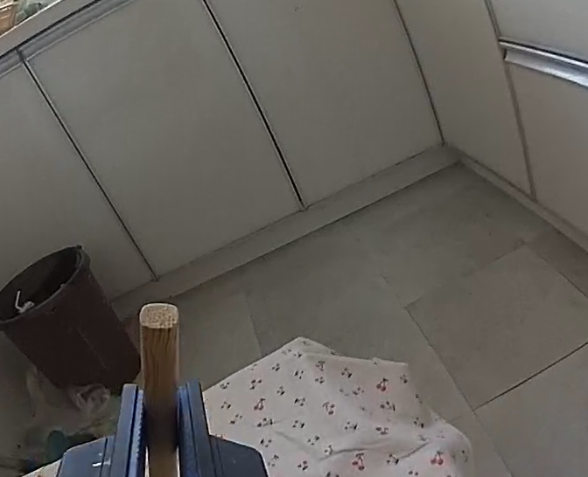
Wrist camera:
Query: I want to know how far point x=318, y=119 is from the camera. Answer in a sentence.
Result: From where the picture was taken, point x=318, y=119 is about 1.238 m away.
Query: I want to know how far point x=416, y=46 is from the camera. Answer in a sentence.
Result: From where the picture was taken, point x=416, y=46 is about 1.194 m away.
Query: I want to know how far point x=432, y=377 is from the camera. Answer in a sentence.
Result: From where the picture was taken, point x=432, y=377 is about 0.872 m away.
Query: I want to know how far point x=293, y=148 is from the camera. Answer in a sentence.
Result: From where the picture was taken, point x=293, y=148 is about 1.256 m away.
